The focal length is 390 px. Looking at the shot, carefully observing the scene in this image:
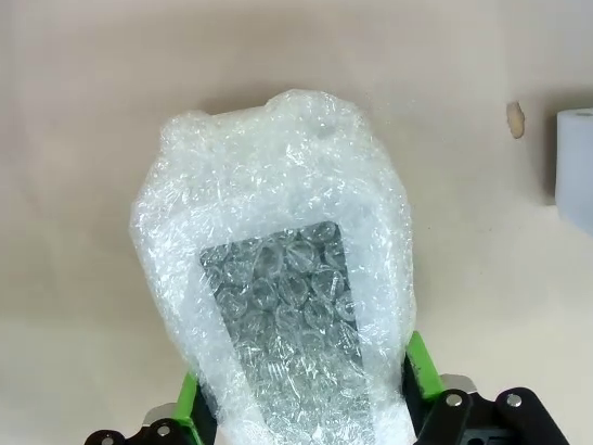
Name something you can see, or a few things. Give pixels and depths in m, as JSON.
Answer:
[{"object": "brown table", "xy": [48, 139], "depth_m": 0.142}]

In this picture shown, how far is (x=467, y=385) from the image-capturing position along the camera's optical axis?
0.10 meters

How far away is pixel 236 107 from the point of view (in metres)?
0.14

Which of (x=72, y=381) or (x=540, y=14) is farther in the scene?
(x=72, y=381)

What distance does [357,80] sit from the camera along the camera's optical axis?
140mm

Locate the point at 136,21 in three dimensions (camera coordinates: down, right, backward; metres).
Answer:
(-0.077, -0.060, -0.127)

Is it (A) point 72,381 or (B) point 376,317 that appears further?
(A) point 72,381

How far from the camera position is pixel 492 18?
0.429 feet

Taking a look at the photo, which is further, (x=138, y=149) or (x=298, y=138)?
(x=138, y=149)

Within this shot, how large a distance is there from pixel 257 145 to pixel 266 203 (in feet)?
0.05

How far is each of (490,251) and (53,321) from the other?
225 millimetres

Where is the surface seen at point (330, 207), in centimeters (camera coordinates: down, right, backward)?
(-0.4, 0.8, -9.9)

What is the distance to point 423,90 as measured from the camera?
14.2 cm

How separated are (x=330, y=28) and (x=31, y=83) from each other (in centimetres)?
12.4

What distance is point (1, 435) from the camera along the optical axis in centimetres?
22.1

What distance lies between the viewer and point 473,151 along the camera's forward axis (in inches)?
5.98

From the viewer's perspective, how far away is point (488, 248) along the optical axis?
16.9 cm

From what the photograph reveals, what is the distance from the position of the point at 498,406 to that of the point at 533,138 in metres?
0.12
